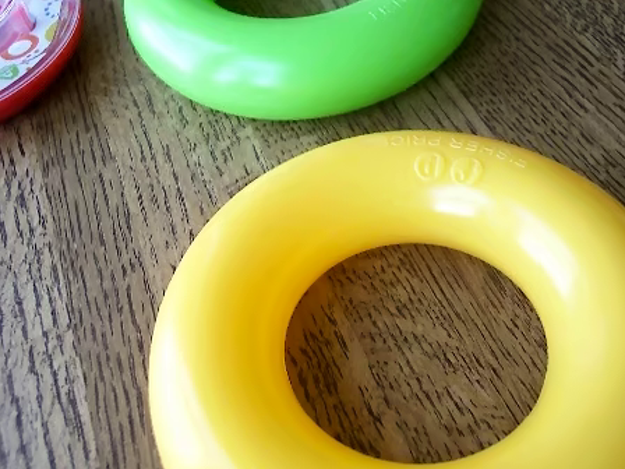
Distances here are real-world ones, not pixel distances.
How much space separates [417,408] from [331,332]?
2.4 cm

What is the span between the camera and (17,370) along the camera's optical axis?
0.538 ft

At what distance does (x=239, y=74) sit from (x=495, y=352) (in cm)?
9.4

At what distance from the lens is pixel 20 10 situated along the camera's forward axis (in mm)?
226

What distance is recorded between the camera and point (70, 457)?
148mm

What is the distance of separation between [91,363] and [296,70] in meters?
0.085

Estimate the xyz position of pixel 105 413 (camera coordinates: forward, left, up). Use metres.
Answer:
(0.153, 0.042, -0.037)

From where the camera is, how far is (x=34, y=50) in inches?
8.54

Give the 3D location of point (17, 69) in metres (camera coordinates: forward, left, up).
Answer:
(0.213, 0.085, 0.048)

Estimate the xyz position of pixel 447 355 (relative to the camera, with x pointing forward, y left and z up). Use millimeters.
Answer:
(145, -26, -23)

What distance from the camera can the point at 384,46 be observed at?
0.607 ft

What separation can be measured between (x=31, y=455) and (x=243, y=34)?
0.110m

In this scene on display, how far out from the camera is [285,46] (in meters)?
0.186

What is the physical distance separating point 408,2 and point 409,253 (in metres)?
0.069

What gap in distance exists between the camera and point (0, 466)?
0.149 meters

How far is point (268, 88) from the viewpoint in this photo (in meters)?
0.187

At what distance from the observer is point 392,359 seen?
148 mm
